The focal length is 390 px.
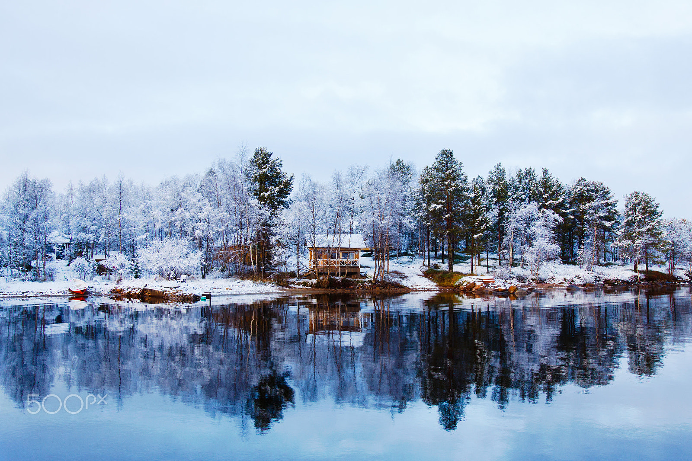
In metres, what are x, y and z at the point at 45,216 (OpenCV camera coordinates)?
(-39.96, -1.93, 52.28)

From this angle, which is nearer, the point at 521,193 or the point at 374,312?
the point at 374,312

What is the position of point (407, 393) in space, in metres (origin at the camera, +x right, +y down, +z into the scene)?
(1.45, 3.86, 9.30)

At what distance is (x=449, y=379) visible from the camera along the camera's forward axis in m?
10.3

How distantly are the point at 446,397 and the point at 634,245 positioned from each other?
208ft

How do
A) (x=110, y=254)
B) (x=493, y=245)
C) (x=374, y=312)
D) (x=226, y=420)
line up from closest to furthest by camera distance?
(x=226, y=420) → (x=374, y=312) → (x=110, y=254) → (x=493, y=245)

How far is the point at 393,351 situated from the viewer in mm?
13359

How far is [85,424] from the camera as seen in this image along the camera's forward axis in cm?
794

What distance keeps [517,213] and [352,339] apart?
45.8 meters

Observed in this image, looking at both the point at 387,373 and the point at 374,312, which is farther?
the point at 374,312

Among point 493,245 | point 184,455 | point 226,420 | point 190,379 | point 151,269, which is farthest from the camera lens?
point 493,245

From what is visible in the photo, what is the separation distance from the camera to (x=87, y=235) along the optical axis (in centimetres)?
6188

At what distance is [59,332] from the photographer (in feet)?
58.7

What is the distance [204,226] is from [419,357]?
141 feet

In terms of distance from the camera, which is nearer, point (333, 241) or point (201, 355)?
point (201, 355)

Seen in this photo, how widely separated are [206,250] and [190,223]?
14.2ft

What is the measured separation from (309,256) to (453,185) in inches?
863

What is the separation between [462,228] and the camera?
52.5m

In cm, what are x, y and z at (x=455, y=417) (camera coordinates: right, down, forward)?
(221, 378, 794)

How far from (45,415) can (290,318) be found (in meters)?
14.2

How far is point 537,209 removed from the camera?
60.4 m

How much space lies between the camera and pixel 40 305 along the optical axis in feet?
101

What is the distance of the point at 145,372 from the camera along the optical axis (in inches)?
440
